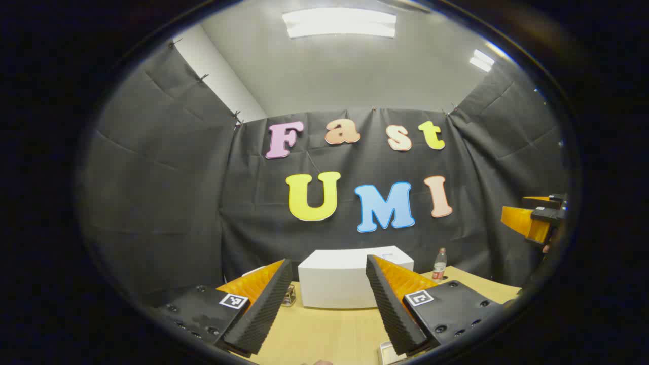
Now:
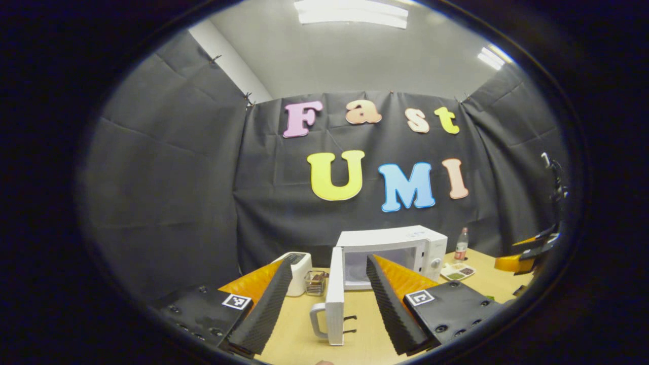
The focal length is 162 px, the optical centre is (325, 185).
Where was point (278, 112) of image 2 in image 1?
[263, 132]
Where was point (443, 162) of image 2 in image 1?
[425, 180]
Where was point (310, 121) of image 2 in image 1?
[291, 142]
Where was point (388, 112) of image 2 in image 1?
[368, 131]
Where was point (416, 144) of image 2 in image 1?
[396, 163]
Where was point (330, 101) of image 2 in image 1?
[312, 121]
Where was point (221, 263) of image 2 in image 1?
[207, 273]
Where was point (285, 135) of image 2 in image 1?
[267, 155]
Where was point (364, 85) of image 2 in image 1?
[351, 102]
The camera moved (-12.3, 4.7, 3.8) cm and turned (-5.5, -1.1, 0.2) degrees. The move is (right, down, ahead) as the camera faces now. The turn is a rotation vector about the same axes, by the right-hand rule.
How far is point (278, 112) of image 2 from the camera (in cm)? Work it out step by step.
In image 1: (263, 132)
Lens distortion: too large to triangulate
Estimated depth ≈ 112.7 cm
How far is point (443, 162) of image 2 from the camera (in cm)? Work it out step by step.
In image 1: (425, 180)
Lens distortion: too large to triangulate
Estimated depth ≈ 89.6 cm
